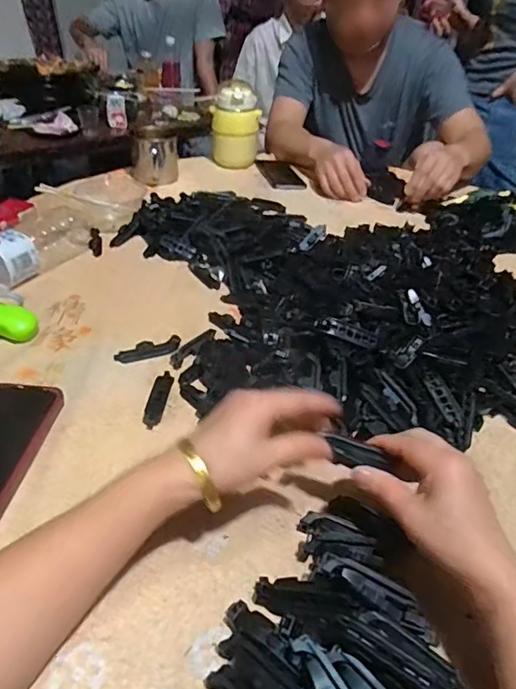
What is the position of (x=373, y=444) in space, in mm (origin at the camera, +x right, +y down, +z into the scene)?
(90, 78, 379)

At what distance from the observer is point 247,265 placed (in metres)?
0.671

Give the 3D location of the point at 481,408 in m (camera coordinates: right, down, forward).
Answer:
(0.230, 0.066, 0.502)

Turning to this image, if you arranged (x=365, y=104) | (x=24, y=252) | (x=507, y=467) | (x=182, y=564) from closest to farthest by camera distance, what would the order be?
1. (x=182, y=564)
2. (x=507, y=467)
3. (x=24, y=252)
4. (x=365, y=104)

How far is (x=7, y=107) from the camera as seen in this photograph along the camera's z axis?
1467 millimetres

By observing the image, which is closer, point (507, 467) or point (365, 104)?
point (507, 467)

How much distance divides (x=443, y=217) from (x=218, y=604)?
0.741 metres

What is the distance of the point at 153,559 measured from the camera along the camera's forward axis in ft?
1.231

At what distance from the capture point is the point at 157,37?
1.881 metres

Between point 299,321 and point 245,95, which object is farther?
point 245,95

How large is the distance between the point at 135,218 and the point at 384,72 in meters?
0.738

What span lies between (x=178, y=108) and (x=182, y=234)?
102.3 centimetres

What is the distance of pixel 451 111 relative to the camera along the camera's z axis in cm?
105.3

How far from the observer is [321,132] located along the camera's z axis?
1200 millimetres

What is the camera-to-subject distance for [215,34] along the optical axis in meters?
1.844

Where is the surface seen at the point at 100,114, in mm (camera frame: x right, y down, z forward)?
(-455, -662, 1408)

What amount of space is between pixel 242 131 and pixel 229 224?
0.368 metres

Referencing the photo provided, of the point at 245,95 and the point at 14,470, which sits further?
the point at 245,95

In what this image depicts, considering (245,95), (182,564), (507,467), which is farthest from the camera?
(245,95)

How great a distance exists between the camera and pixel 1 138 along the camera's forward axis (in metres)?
1.285

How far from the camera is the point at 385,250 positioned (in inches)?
26.59

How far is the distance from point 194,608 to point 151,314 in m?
0.363

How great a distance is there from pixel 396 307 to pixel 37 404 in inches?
15.40
